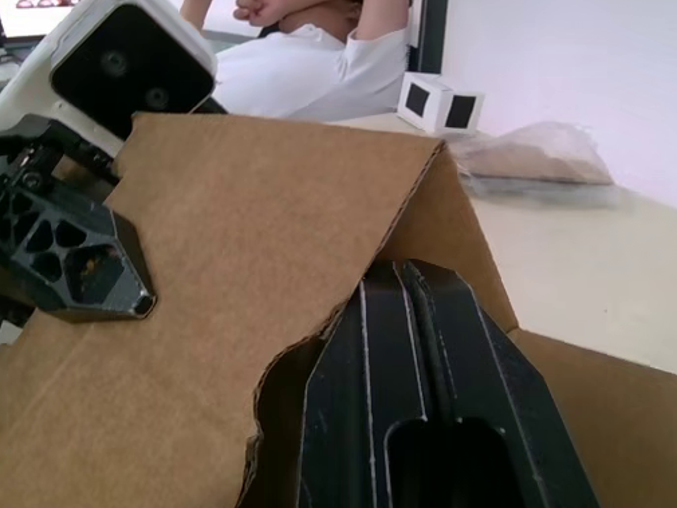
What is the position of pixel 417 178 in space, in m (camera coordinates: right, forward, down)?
(0.013, 0.088, -0.013)

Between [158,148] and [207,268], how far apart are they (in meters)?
0.054

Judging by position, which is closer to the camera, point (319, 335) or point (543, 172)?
point (319, 335)

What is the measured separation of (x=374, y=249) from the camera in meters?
0.084

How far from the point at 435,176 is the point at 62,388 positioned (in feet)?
0.289

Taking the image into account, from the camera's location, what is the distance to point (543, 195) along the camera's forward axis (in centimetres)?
53.3

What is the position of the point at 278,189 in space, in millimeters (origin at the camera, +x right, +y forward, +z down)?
(-12, 104, -13)

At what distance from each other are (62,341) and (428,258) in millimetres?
84

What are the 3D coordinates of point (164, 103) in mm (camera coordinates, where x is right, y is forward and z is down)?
(-58, 174, -50)

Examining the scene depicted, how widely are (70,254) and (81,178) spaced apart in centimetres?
3.5

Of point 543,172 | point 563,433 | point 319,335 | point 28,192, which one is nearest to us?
point 563,433

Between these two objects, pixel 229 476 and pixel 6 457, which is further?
pixel 6 457

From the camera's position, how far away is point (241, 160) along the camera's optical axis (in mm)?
116

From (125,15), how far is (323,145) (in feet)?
0.323

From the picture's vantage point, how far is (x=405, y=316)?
72 mm

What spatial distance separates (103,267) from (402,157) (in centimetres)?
7.3

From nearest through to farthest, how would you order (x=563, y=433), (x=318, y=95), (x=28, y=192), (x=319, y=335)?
(x=563, y=433), (x=319, y=335), (x=28, y=192), (x=318, y=95)

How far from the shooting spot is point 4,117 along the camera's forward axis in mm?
161

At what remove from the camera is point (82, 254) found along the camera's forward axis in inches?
4.87

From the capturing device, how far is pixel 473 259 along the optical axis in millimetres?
112

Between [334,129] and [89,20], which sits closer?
[334,129]

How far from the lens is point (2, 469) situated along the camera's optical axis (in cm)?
10.5

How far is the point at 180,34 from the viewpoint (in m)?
0.171
